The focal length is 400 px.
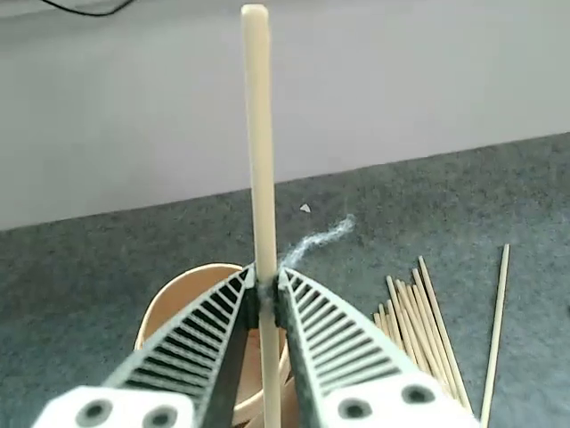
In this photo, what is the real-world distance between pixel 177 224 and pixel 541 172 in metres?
0.425

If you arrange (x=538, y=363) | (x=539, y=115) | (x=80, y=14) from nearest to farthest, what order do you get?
(x=80, y=14)
(x=538, y=363)
(x=539, y=115)

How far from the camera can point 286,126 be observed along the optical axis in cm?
43.4

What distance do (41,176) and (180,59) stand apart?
21.3cm

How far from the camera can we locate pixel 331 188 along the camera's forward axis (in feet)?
1.573

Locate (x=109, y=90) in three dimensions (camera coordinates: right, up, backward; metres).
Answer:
(-0.160, 0.112, -0.370)

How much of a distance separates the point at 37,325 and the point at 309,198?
1.025ft

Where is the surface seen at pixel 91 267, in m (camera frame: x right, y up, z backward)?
(-0.210, -0.059, -0.439)

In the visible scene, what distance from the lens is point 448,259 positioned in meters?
0.414

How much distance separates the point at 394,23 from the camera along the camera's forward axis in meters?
0.360

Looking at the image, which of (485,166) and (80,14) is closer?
(80,14)

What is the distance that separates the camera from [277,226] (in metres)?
0.455

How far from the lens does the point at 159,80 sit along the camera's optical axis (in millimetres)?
370

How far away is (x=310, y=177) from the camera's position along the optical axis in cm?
49.1

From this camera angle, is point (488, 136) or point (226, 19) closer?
point (226, 19)

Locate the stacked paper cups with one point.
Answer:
[191, 298]

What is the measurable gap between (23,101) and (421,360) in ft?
1.393

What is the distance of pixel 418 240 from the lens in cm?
42.9
